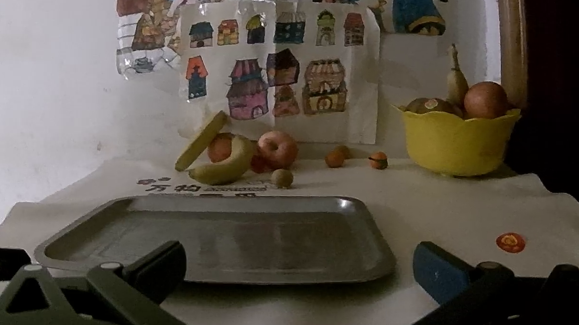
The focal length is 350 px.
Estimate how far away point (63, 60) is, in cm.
63.0
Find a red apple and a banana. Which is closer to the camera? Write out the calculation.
Red apple: pixel (278, 147), depth ~ 57.0 cm
Banana: pixel (220, 173), depth ~ 50.9 cm
Depths: 50.9 < 57.0
Closer: banana
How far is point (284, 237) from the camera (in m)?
0.33
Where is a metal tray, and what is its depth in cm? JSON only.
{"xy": [262, 240], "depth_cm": 32.8}
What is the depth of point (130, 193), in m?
0.47
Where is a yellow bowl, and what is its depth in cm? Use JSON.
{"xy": [443, 143], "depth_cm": 47.0}
